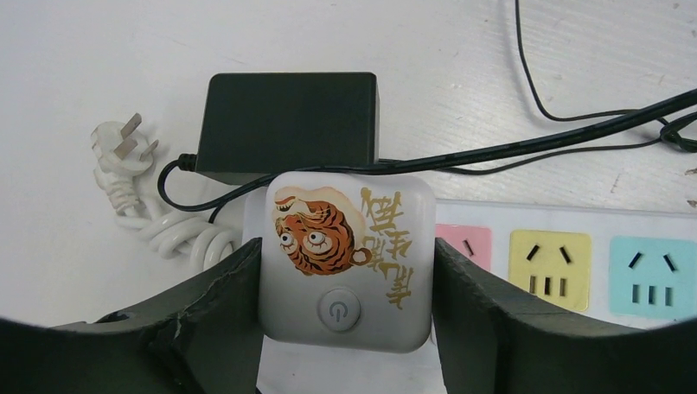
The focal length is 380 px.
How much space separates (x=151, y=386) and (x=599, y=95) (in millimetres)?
241

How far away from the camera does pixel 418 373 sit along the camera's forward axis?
203 millimetres

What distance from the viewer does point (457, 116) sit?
21.8cm

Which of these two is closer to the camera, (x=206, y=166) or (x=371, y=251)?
(x=371, y=251)

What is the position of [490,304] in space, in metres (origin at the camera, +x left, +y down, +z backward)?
(-0.031, 0.024, -0.083)

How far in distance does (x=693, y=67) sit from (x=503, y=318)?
0.222 m

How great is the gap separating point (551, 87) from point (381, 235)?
6.20 inches

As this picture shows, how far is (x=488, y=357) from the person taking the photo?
8.1 cm

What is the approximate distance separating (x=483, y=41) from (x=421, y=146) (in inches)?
2.84

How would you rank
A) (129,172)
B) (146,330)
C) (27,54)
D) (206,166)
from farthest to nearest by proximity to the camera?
(27,54) → (129,172) → (206,166) → (146,330)

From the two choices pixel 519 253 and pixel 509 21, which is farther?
pixel 509 21

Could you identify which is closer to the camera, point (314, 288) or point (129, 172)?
point (314, 288)

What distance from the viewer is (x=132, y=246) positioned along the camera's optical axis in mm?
246

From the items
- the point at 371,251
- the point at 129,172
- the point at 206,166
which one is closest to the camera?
the point at 371,251

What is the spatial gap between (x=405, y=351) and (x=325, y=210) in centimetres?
5.1

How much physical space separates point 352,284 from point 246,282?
32 mm

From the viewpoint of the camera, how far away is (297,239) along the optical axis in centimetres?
12.3

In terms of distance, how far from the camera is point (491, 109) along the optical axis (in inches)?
8.50

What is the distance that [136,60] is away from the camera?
256 millimetres

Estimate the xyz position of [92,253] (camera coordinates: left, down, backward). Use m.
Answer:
(0.171, 0.038, -0.252)

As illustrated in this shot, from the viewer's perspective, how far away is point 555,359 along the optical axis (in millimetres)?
53

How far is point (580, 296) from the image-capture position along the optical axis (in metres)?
0.173

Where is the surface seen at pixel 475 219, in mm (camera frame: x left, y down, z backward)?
(-59, 11, -181)
